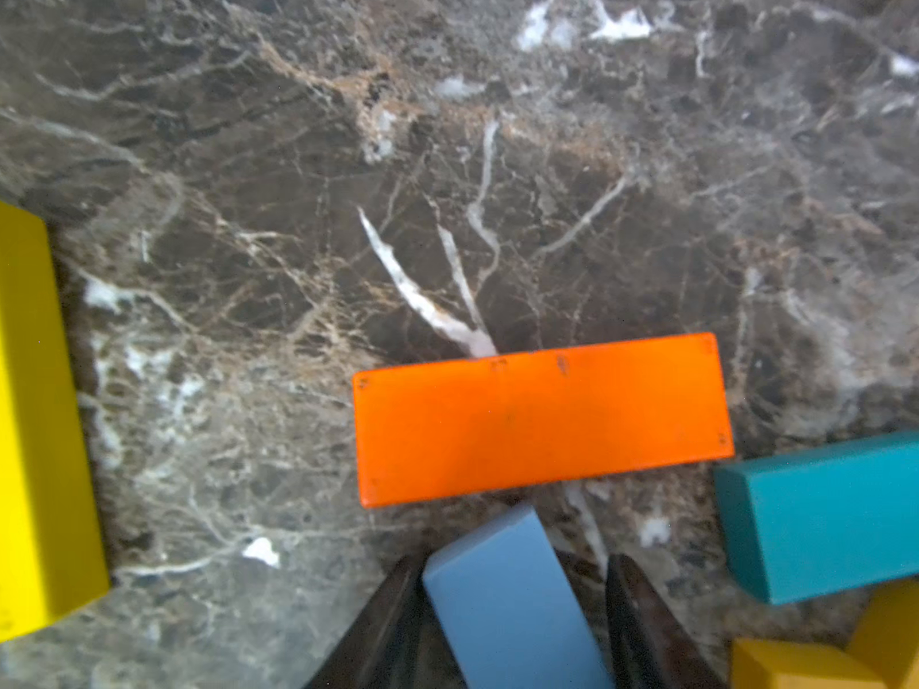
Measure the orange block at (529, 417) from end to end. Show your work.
True span ≈ 8.8 cm
Opposite edges: (357, 441), (723, 390)
Apparent span = sqrt((723 - 357)^2 + (441 - 390)^2) = 370 px
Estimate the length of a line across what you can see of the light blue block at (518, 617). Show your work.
True span ≈ 2.7 cm
Opposite edges: (452, 648), (573, 592)
Apparent span = sqrt((573 - 452)^2 + (648 - 592)^2) = 133 px
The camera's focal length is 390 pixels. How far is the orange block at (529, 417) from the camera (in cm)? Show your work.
Depth = focal length * true span / apparent span = 390 * 8.8 / 370 = 9.3 cm
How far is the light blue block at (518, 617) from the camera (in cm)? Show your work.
Depth = focal length * true span / apparent span = 390 * 2.7 / 133 = 7.9 cm
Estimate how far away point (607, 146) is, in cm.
11.7
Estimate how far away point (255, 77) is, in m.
0.111
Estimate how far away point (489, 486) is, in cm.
8.9
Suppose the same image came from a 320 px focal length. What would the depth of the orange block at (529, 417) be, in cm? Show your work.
Depth = focal length * true span / apparent span = 320 * 8.8 / 370 = 7.6 cm
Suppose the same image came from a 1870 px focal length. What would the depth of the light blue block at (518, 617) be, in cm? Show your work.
Depth = focal length * true span / apparent span = 1870 * 2.7 / 133 = 38.0 cm
